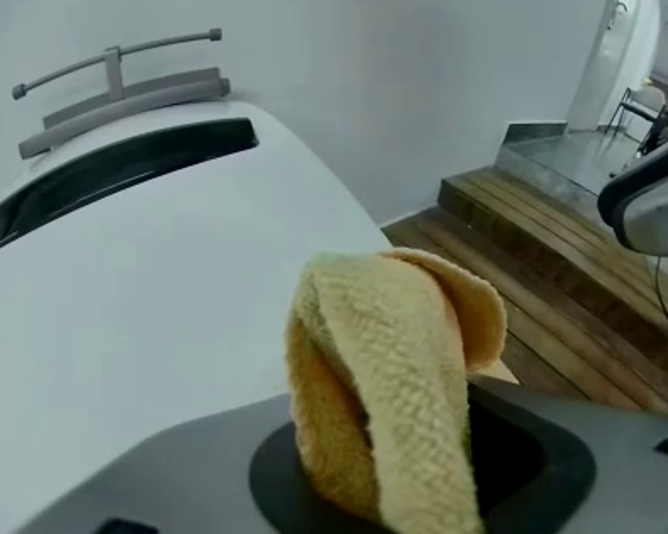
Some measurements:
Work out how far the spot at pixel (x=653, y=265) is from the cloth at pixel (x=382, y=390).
about 110.4 centimetres
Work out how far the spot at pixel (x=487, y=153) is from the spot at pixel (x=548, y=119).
about 59.8 centimetres
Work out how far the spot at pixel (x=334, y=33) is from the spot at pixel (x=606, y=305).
about 93.9 centimetres
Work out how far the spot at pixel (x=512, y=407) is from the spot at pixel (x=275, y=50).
about 54.6 centimetres
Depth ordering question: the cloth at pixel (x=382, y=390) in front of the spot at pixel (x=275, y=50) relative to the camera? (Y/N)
Y
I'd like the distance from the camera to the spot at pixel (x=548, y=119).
about 90.1 centimetres
